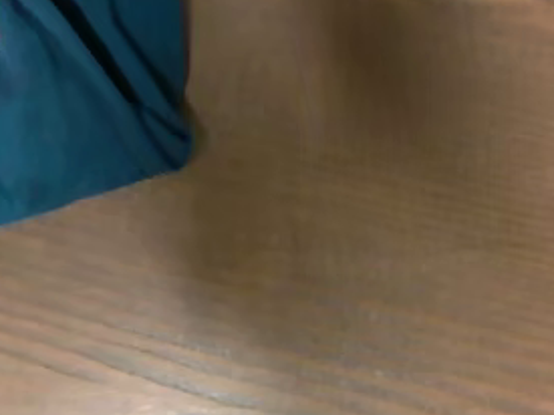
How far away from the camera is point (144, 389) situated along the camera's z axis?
254mm

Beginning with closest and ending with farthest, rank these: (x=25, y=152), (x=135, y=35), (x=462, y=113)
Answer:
(x=25, y=152)
(x=135, y=35)
(x=462, y=113)

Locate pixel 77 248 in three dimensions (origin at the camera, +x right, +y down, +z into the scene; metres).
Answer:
(-0.079, 0.017, 0.263)

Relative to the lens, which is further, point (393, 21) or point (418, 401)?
point (393, 21)

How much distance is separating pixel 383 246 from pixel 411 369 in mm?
51

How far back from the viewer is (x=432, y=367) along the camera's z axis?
25.9cm

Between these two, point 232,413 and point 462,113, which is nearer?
point 232,413

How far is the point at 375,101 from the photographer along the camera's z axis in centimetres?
27.8

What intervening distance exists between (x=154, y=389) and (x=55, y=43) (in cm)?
13.2

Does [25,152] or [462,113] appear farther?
[462,113]

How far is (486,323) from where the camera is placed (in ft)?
0.86

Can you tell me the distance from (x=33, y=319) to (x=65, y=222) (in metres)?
0.04

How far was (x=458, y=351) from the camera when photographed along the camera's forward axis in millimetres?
260

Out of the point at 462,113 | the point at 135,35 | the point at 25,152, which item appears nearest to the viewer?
the point at 25,152

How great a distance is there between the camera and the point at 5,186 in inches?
8.94

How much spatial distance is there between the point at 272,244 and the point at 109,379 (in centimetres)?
8.3

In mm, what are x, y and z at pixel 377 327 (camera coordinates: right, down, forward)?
(41, 49, 261)

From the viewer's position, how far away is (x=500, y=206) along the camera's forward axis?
0.27 meters

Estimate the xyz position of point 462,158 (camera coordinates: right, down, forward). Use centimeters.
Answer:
(7.8, -2.1, 27.5)

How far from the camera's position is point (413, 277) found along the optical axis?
0.870 ft

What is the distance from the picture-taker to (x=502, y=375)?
25.9 cm

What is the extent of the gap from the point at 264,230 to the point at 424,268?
6.7 centimetres

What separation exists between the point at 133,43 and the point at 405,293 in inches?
5.64
